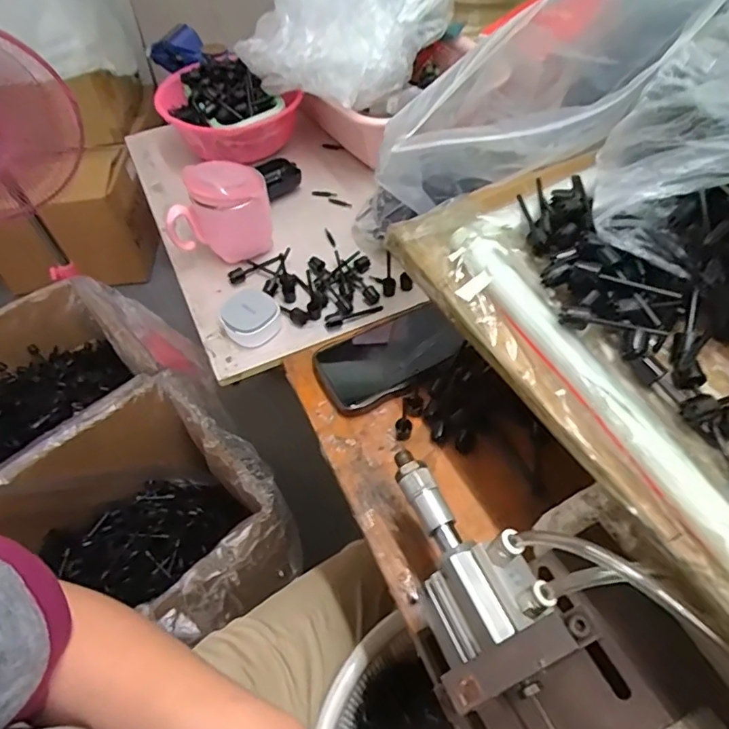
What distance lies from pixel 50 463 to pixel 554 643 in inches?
30.14

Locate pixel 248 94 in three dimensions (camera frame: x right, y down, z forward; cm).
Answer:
(-14.5, -33.9, 67.9)

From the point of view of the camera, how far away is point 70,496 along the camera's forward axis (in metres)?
0.853

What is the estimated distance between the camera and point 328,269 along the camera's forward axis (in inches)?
23.30

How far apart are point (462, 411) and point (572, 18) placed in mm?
649

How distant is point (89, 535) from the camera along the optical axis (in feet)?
2.940

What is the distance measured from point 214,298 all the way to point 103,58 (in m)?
1.122

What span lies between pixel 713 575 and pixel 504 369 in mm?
154

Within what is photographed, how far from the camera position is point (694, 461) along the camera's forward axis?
28.5cm

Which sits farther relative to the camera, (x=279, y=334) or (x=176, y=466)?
(x=176, y=466)

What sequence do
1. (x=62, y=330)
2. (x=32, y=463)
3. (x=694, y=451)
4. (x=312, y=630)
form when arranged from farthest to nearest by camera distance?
(x=62, y=330)
(x=32, y=463)
(x=312, y=630)
(x=694, y=451)

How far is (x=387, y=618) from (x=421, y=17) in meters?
0.685

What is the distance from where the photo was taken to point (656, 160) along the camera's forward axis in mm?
326

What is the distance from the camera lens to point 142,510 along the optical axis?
0.939 metres

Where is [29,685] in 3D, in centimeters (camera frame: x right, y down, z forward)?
(-15.0, 14.3, 24.1)

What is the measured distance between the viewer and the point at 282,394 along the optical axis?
4.092 feet

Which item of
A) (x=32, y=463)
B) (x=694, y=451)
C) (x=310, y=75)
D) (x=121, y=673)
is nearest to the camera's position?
(x=121, y=673)

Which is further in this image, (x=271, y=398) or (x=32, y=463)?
(x=271, y=398)

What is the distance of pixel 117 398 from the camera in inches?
32.69

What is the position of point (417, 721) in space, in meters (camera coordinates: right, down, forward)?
(0.051, 0.340, 0.515)

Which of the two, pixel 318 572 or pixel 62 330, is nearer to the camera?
pixel 318 572

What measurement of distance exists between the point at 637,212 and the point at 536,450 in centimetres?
20.1

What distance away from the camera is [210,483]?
1.056 m
